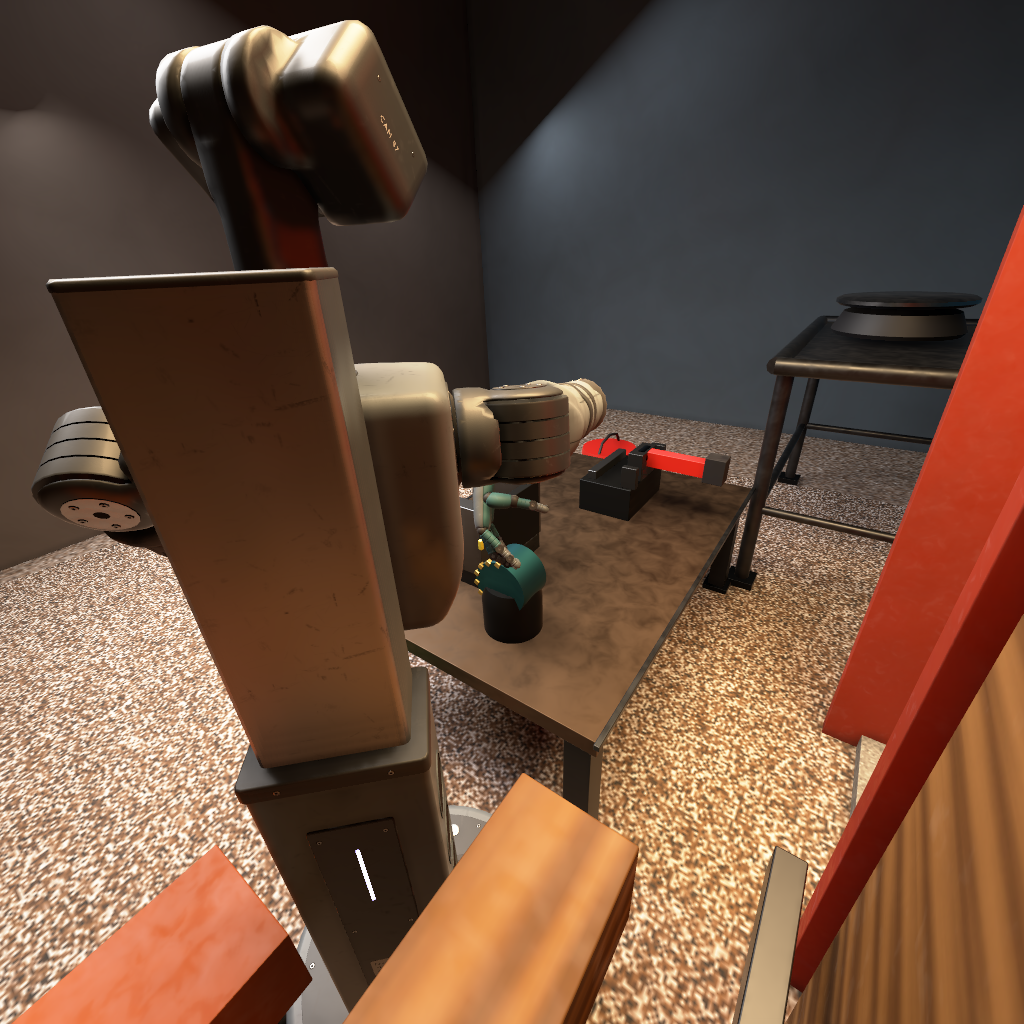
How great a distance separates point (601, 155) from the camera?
341.4 cm

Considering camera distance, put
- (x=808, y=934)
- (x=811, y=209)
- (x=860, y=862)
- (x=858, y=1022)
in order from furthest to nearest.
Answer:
(x=811, y=209) > (x=808, y=934) > (x=860, y=862) > (x=858, y=1022)

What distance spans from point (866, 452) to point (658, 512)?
7.681ft

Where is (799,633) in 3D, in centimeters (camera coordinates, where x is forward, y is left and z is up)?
(166.2, -99.6, -42.1)

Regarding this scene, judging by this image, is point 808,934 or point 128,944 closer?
point 128,944

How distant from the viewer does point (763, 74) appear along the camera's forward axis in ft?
9.058

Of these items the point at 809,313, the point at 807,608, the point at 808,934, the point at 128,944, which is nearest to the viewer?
the point at 128,944

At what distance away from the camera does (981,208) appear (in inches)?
97.92

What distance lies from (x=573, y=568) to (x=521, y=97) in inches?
155.04

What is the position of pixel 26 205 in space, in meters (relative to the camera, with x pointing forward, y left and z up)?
(2.023, 2.047, 1.293)

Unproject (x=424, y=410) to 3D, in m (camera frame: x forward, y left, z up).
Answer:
(0.350, 0.064, 0.074)

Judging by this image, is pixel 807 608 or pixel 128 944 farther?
pixel 807 608

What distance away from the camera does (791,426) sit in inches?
133.99

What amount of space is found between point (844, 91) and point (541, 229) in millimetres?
2022

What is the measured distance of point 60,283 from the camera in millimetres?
206

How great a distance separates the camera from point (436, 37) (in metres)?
3.400

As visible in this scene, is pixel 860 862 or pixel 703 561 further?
pixel 703 561

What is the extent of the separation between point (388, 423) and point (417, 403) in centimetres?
2.6

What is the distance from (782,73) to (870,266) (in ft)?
3.912

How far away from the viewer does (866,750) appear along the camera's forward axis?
1.216m

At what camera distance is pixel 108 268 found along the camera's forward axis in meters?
2.281

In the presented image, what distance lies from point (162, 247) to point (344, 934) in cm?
308.6

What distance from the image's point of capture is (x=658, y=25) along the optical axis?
2945 mm
